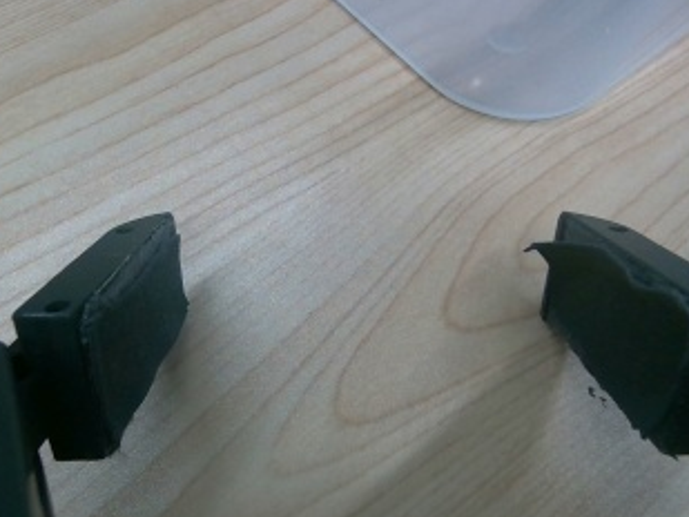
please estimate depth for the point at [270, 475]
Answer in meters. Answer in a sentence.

The distance from the camera to the point at [270, 475] is 0.091 meters.

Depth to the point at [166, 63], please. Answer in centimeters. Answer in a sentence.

From the lens, the point at [166, 63] is about 13.1 centimeters away.

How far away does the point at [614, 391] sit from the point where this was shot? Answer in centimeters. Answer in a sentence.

The point at [614, 391] is at a depth of 7.7 centimeters.

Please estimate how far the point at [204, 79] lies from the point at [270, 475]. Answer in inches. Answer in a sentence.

The real-world distance between the point at [204, 79] and the point at [270, 475] is approximately 3.9 inches.

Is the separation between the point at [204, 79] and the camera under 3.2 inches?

no

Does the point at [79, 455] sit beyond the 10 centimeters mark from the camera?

no

